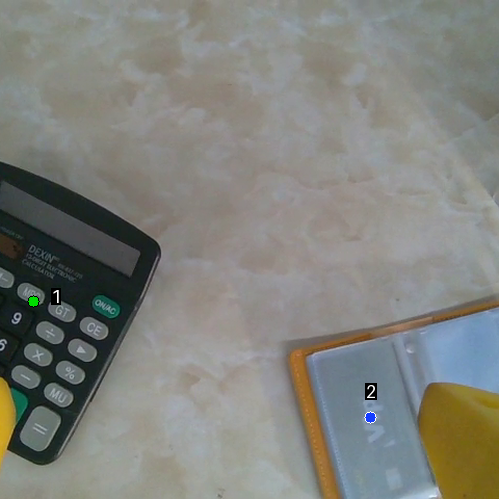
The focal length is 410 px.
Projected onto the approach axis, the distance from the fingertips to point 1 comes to 5.1 inches.
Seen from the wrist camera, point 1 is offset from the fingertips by 4.2 inches left.
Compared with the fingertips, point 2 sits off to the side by 3.7 inches right.
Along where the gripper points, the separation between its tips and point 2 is 4.2 inches.
